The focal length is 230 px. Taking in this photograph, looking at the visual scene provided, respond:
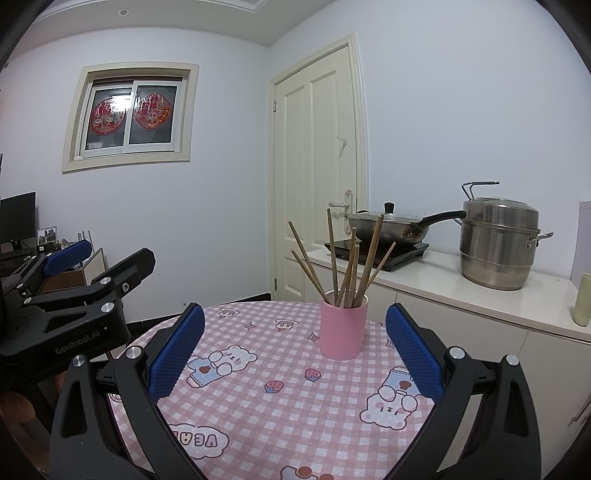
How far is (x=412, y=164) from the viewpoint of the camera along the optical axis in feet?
2.993

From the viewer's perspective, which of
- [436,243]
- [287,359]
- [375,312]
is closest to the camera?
[287,359]

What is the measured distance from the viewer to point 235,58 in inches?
59.24

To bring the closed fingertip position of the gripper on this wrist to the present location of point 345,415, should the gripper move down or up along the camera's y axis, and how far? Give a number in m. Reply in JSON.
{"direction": "down", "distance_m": 0.197}

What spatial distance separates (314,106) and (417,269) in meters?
1.259

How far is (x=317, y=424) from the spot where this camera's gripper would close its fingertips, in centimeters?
22.1

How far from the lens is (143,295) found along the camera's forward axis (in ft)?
4.606

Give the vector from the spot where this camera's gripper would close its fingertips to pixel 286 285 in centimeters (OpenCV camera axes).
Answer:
(-7.1, 33.6, 172.8)

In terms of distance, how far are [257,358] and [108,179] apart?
1.603 m

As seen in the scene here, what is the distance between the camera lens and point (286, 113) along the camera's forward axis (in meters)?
1.606

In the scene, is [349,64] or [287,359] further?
[349,64]

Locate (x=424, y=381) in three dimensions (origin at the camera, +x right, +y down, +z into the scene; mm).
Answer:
(54, 58, 70)

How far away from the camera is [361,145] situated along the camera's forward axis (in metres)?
1.117

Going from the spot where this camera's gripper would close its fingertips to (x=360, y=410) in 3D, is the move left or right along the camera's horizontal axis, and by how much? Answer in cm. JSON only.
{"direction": "right", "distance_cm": 8.9}

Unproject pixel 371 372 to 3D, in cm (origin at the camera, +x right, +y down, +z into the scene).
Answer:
(12.6, 21.6, 31.6)

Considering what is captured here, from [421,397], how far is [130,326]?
187.3cm

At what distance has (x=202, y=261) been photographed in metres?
1.665

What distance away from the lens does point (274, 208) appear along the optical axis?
1.866 metres

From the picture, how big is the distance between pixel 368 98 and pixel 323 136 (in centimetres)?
39.9

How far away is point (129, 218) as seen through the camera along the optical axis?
1.300 meters

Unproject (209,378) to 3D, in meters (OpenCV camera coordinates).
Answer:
(-0.136, 0.221, 0.301)

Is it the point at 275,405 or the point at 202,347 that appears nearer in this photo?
the point at 275,405

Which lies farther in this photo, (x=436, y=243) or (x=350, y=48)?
(x=350, y=48)

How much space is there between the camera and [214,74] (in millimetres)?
1445

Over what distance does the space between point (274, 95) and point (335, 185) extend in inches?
42.63

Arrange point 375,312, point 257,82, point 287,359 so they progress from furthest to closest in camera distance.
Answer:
point 257,82
point 375,312
point 287,359

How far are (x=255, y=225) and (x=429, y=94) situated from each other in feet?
5.185
